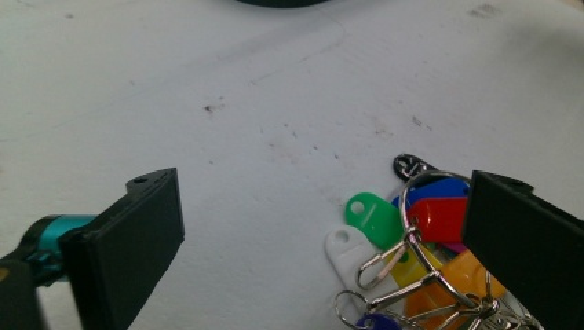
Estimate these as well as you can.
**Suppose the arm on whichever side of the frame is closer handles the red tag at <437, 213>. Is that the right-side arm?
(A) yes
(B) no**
(A)

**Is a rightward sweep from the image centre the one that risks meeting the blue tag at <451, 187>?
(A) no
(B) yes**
(B)

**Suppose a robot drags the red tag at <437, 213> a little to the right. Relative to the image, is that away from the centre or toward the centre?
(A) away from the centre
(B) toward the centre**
(A)

